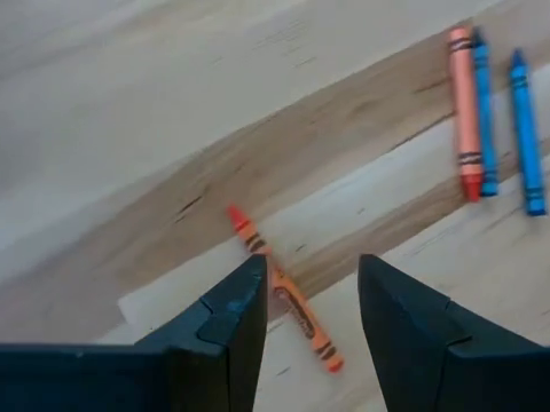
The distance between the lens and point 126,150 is 0.172 metres.
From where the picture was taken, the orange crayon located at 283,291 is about 0.177 metres away.
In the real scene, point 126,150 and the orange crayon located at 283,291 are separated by 0.098 metres, point to point.
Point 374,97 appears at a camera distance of 0.189 metres.
